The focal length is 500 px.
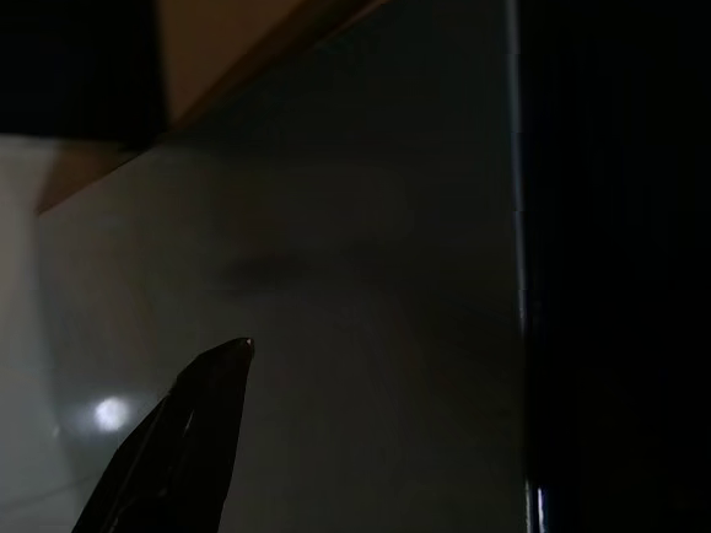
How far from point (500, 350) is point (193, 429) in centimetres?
6.4

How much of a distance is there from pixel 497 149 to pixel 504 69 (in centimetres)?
1.7

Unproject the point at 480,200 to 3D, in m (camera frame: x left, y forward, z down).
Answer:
(-0.030, 0.118, -0.016)

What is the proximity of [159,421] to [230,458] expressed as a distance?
1.9 cm

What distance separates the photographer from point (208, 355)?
9.5 cm

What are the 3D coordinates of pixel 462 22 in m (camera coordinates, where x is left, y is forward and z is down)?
(-0.025, 0.116, -0.057)

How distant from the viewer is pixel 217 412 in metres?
0.087

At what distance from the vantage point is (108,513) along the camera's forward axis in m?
0.065

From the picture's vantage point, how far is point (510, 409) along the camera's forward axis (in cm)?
10.5

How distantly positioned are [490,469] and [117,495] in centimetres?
7.8

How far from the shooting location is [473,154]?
4.63 inches

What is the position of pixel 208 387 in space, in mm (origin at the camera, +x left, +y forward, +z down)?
(26, 86, 21)

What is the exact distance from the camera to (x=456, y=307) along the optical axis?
0.370 feet

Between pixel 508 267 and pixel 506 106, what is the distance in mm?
36

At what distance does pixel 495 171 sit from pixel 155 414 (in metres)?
0.086

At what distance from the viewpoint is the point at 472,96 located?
0.116 metres

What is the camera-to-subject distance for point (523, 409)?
103mm

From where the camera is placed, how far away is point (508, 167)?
0.370 feet
